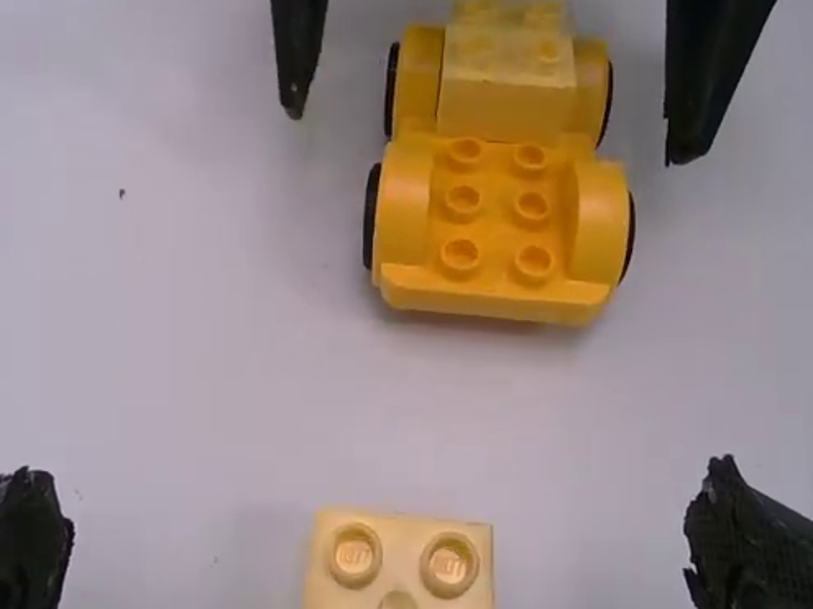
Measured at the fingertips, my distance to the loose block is 2.3 cm.
